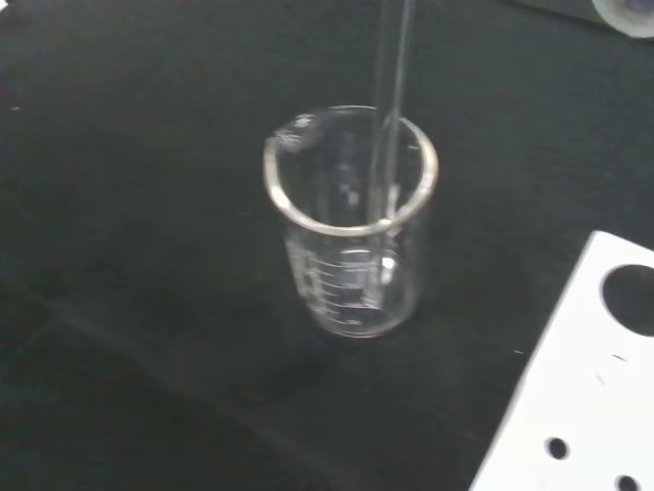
[request] What is the true 3D distance from the rack at (572, 390) to the rod at (389, 133) in millimetres?
[reply] 147
[request] What is the true 3D distance from the point at (430, 318) to the point at (607, 261) in millimetres?
[reply] 100
[request] What is the true 3D distance from the point at (233, 118) to the point at (157, 252) in millimetres?
[reply] 112
